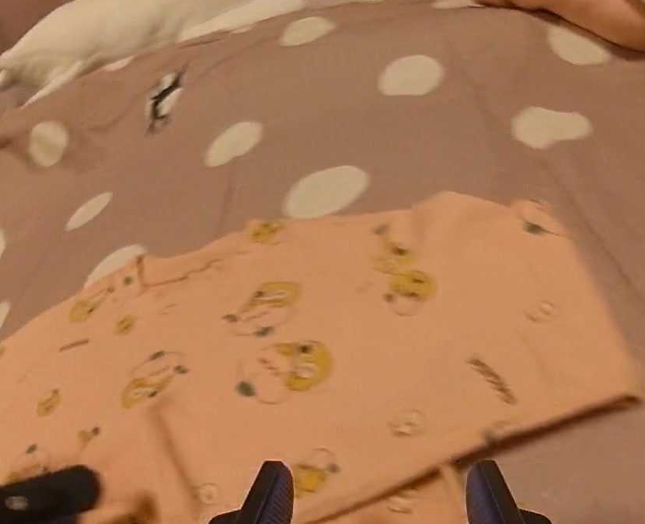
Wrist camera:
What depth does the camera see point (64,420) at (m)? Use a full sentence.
In camera coordinates, point (64,420) has a depth of 0.277 metres.
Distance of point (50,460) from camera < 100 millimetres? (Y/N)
N
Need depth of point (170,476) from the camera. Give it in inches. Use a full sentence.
From the viewpoint of this photo, point (170,476) is 8.5 inches away.
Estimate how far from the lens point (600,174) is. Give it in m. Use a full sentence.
The camera is separated from point (600,174) by 0.293 metres.
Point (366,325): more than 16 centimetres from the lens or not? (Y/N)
Y
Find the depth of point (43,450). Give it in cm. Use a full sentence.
The distance from the camera to point (43,450) is 26.3 centimetres.
